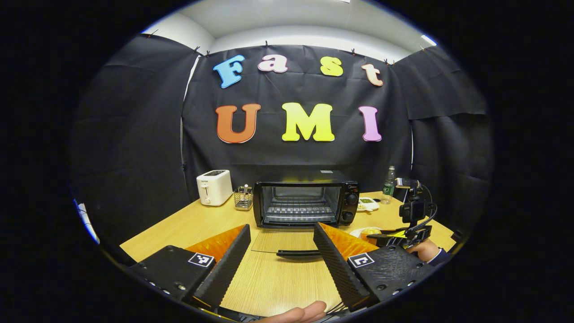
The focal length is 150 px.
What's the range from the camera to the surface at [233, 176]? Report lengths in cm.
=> approx. 88.7 cm
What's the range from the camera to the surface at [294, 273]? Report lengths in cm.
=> approx. 24.3 cm
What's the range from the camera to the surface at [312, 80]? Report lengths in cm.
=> approx. 83.2 cm
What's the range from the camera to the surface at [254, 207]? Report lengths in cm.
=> approx. 42.2 cm
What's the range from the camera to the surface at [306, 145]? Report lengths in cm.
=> approx. 87.2 cm
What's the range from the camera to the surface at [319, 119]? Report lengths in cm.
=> approx. 86.3 cm
